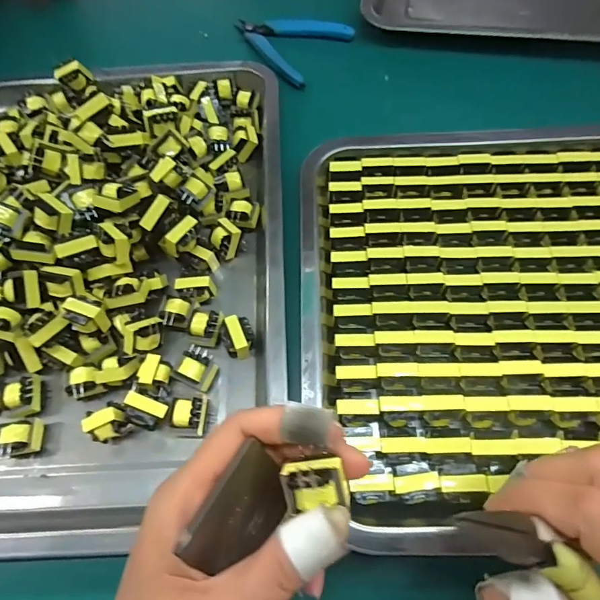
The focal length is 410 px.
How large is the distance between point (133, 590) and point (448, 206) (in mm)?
283

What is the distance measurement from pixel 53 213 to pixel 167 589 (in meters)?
0.222

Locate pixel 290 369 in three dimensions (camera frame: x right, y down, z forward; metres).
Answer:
(-0.006, 0.043, 0.253)

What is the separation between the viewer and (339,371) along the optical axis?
0.246 meters

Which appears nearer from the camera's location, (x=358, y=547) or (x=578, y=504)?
(x=578, y=504)

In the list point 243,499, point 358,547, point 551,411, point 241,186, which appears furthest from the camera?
point 241,186

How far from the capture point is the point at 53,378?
27.8cm

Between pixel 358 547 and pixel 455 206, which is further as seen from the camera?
pixel 455 206

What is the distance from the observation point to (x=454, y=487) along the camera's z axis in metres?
0.215

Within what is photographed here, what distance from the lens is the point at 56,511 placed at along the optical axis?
242mm

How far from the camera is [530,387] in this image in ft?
0.784

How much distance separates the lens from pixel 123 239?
10.27 inches

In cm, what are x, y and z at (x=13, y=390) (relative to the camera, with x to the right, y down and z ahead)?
(-18.0, 5.7, 25.7)

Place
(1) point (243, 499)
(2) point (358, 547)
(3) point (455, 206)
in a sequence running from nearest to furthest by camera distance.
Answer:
(1) point (243, 499) < (2) point (358, 547) < (3) point (455, 206)

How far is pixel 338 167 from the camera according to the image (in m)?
0.313

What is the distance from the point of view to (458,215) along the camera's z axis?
296 mm

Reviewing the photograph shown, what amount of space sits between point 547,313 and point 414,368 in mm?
94

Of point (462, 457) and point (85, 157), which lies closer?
point (462, 457)

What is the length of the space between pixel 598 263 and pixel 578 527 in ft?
0.660

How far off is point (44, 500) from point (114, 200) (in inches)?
7.36

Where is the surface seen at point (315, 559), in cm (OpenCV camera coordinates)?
(0.5, 9.3, 14.7)

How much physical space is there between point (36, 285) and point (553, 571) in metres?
0.306

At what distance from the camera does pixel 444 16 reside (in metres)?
0.438
